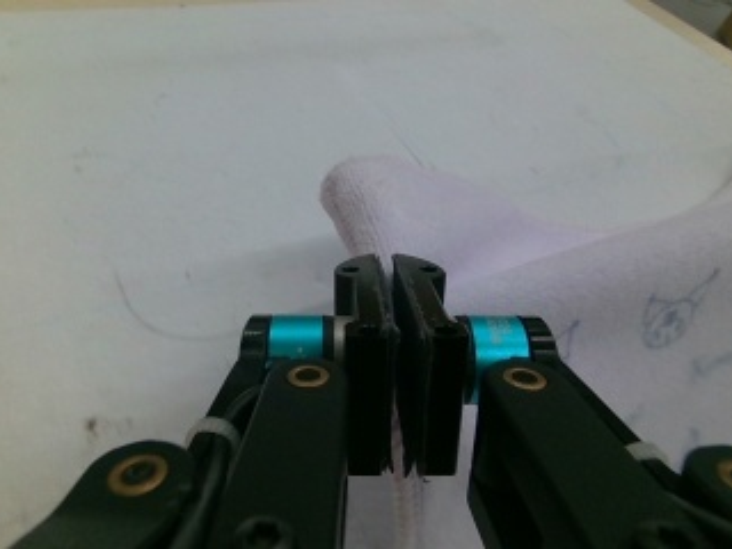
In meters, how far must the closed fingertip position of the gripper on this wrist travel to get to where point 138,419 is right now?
0.082

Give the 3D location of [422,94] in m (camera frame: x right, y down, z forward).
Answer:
(0.032, -0.103, 0.287)

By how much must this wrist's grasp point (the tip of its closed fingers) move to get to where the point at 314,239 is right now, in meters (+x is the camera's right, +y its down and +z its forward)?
(-0.024, -0.022, 0.086)

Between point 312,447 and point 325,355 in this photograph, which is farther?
point 325,355

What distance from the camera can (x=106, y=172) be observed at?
19.7cm

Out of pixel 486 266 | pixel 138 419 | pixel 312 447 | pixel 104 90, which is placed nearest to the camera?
pixel 312 447

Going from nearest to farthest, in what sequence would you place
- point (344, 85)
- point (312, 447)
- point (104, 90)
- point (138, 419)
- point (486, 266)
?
point (312, 447) < point (138, 419) < point (486, 266) < point (104, 90) < point (344, 85)

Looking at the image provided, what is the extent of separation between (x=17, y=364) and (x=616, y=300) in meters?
0.192

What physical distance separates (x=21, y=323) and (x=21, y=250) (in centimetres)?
3.1

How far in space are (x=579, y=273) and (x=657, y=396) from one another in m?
0.051

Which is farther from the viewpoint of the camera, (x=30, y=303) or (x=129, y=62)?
(x=129, y=62)

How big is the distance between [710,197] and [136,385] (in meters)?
0.301

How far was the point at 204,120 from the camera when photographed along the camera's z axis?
232mm

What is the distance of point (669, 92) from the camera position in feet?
1.180

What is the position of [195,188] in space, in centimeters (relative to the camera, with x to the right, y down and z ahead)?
(-7.1, -3.6, 20.3)

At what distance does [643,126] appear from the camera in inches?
12.56

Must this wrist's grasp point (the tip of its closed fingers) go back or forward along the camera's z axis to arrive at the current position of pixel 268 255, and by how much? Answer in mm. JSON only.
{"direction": "forward", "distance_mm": 76}

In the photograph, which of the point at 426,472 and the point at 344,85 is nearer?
the point at 426,472

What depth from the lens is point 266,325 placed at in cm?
8.5

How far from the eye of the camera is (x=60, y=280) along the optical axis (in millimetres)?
162

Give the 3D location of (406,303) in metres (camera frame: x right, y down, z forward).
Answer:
(0.007, 0.005, 0.092)

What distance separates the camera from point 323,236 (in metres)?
0.202

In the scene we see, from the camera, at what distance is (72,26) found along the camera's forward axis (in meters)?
0.257

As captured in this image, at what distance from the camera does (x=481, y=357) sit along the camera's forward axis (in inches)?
3.23

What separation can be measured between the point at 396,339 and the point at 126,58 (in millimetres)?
240

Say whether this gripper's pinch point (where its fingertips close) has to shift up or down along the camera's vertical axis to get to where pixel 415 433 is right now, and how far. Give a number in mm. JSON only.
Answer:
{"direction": "down", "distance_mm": 20}

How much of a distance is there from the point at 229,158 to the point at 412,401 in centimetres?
16.6
